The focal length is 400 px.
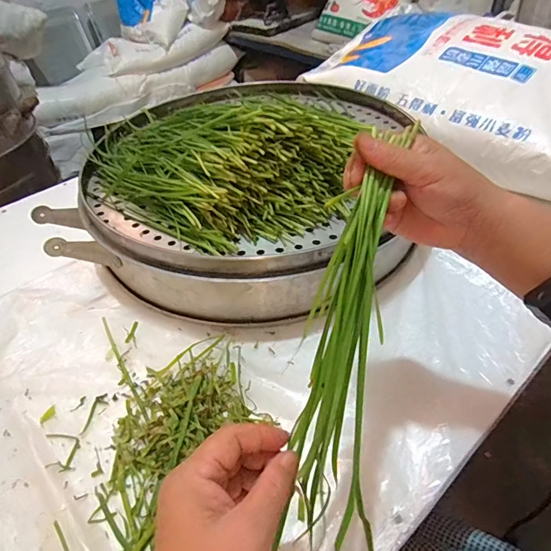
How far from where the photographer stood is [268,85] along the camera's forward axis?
838 millimetres

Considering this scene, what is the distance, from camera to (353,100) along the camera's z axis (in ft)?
2.521

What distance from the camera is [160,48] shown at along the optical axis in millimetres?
2059

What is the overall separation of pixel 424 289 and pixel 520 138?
1.024 ft

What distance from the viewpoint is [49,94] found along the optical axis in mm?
1808

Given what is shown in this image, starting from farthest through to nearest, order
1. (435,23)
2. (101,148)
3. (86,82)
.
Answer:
(86,82) > (435,23) > (101,148)

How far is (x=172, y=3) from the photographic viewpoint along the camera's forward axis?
2.103 meters

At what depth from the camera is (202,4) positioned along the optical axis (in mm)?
2076

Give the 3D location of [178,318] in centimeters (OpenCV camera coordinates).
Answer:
(-12.3, 5.5, 51.3)

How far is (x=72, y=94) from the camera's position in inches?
73.14

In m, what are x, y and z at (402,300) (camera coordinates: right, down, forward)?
(0.164, 0.033, 0.523)

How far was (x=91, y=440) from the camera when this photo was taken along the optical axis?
411mm

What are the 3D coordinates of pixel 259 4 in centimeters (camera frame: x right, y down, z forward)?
(-8.3, -144.1, 214.8)

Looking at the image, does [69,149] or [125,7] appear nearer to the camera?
[69,149]

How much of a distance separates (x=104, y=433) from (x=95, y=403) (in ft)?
0.129

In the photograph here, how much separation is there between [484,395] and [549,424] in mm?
932

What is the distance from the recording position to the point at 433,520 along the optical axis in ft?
1.596

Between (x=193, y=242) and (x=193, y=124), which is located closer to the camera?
(x=193, y=242)

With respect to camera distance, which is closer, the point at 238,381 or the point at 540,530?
the point at 238,381

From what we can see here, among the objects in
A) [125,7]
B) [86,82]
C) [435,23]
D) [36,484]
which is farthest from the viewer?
[125,7]

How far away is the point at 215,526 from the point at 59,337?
371 mm

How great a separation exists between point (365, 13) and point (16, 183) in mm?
1566

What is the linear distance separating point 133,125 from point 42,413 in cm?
50.6
